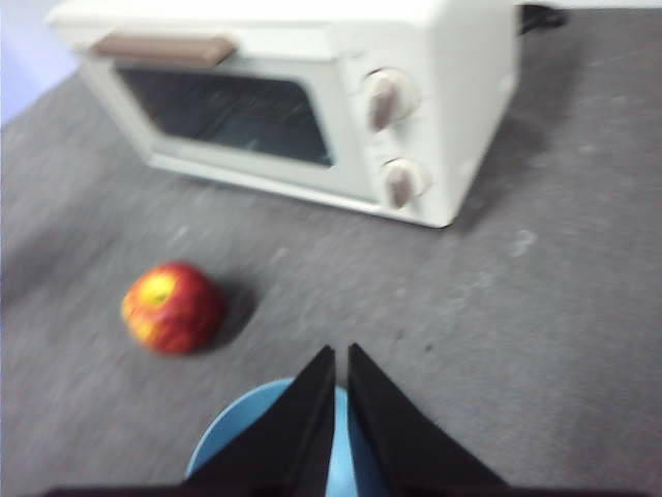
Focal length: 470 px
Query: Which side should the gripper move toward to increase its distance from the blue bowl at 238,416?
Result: Right
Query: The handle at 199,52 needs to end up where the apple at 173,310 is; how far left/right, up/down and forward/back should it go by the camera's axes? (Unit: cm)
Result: Left 3.0 cm, then down 18.1 cm, then forward 3.5 cm
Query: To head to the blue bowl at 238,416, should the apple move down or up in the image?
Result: Down
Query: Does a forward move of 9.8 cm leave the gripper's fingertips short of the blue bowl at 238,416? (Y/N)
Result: Y
